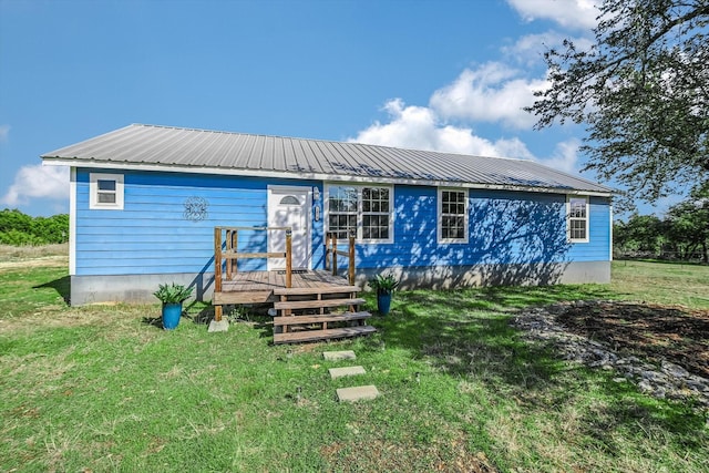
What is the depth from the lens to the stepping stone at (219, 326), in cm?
546.9
